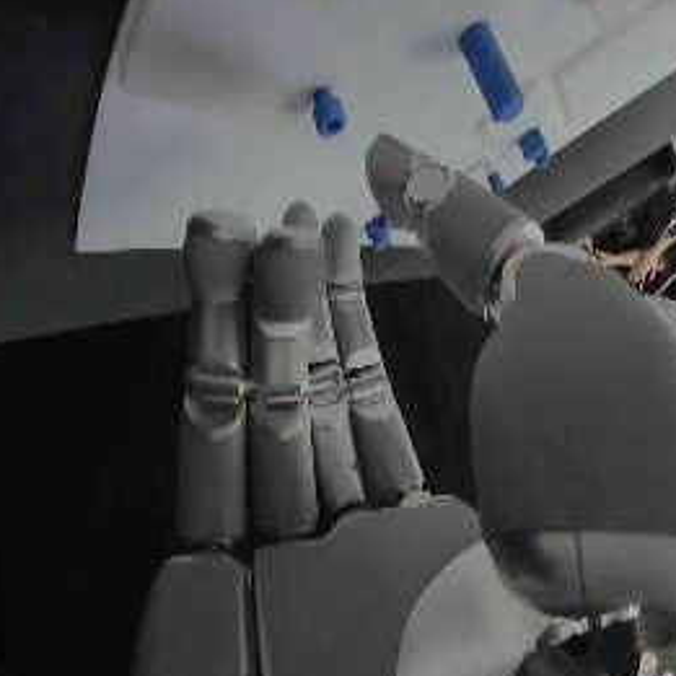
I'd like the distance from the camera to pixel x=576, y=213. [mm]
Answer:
1176 millimeters
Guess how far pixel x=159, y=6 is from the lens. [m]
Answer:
0.083 meters
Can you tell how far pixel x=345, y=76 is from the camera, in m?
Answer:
0.146 meters
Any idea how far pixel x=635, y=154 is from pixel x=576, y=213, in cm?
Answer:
88.0 centimeters
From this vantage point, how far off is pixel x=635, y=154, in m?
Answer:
0.435 meters
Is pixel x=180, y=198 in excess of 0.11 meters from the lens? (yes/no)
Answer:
yes
